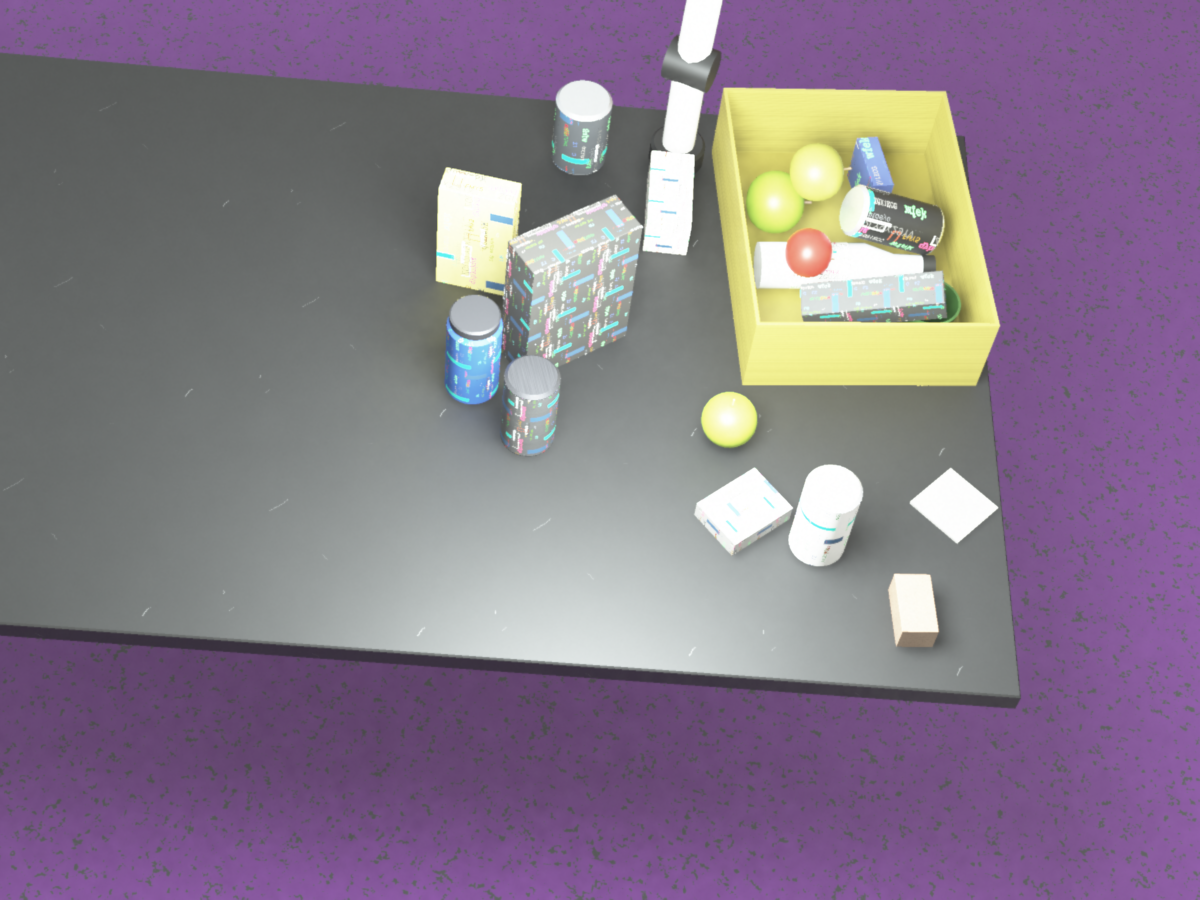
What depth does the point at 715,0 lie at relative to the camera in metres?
2.445

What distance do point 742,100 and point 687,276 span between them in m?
0.255

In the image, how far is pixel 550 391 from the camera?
2290 millimetres

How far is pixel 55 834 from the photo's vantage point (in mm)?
2751

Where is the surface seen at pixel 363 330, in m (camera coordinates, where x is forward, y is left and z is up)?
(2.471, 0.296, 0.149)

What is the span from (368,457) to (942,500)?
694 mm

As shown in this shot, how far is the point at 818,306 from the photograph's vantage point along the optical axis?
2.438 m

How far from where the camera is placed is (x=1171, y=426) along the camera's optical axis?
10.955ft

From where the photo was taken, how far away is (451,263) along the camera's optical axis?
2493mm

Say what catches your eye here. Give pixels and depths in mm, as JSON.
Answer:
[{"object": "bottle", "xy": [839, 268], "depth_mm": 2527}]

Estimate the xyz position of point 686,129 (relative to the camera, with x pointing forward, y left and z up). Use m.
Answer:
(2.609, -0.114, 0.423)

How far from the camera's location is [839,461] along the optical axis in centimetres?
241.7

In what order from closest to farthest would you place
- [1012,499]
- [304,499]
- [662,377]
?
[304,499]
[662,377]
[1012,499]

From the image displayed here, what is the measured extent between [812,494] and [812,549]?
89 millimetres

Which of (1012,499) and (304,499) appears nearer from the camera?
(304,499)

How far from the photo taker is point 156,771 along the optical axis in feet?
9.247

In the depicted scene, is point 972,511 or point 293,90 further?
point 293,90

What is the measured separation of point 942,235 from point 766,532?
550 mm
